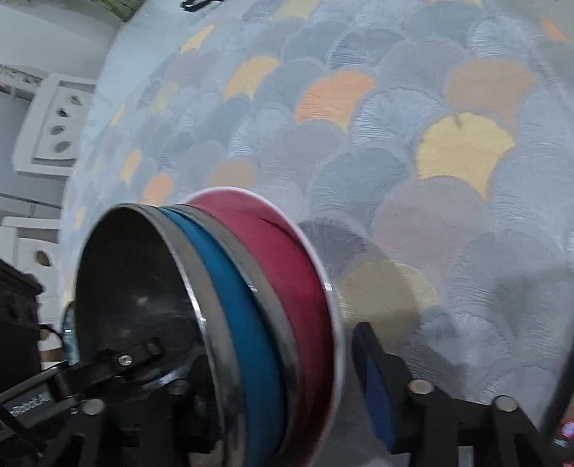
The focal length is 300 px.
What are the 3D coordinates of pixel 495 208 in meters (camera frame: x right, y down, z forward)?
(0.101, -0.014, 0.118)

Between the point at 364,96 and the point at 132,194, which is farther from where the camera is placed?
the point at 132,194

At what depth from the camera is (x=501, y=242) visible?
113mm

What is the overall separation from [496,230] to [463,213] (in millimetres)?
19

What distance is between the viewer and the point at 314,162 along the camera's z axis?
17.9cm

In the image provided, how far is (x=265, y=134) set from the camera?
20.7cm

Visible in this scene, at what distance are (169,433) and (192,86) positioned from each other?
12.38 inches

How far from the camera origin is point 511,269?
0.356 feet

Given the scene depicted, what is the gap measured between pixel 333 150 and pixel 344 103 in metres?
0.034

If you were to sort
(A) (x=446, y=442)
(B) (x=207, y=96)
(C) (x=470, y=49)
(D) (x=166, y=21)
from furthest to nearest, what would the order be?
1. (D) (x=166, y=21)
2. (B) (x=207, y=96)
3. (C) (x=470, y=49)
4. (A) (x=446, y=442)

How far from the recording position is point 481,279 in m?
0.116

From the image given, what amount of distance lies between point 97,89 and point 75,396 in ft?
2.709

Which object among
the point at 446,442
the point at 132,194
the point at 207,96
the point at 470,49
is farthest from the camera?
the point at 132,194

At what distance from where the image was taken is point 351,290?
0.152 metres

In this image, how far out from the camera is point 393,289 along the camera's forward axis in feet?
0.459

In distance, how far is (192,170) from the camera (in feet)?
0.809

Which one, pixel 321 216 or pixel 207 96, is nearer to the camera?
pixel 321 216

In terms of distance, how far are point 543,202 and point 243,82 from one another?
23.8cm

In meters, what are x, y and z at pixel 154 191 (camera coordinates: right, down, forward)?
(-0.135, -0.044, 0.278)

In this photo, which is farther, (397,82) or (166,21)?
(166,21)

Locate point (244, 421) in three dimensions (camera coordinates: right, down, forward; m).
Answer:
(-0.013, 0.055, 0.074)

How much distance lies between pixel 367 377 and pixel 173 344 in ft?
0.308

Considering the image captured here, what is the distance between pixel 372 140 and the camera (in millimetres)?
161
